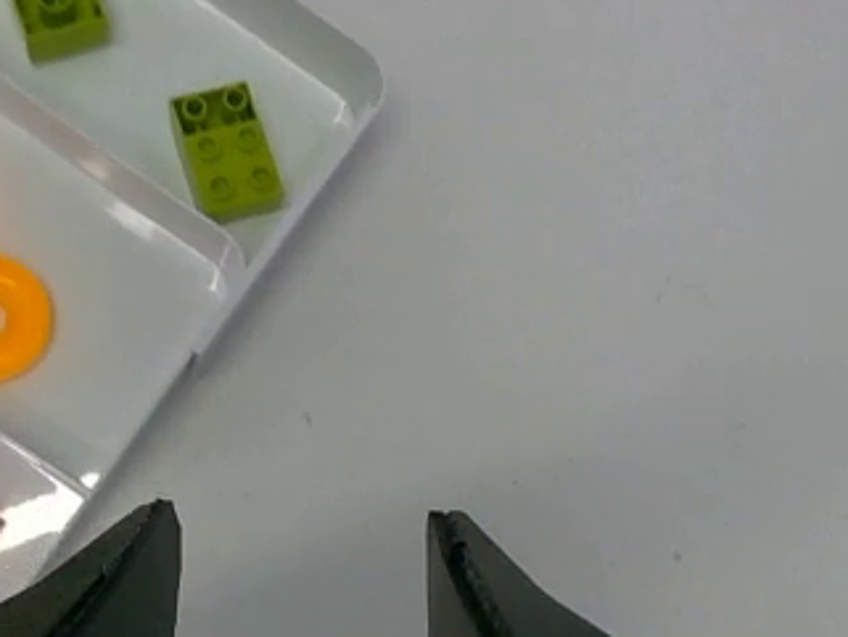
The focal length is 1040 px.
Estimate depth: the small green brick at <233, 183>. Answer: Roughly 39.1 cm.
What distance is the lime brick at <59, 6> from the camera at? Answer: Roughly 38.6 cm.
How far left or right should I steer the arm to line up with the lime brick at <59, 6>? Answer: Left: 10.3 cm.
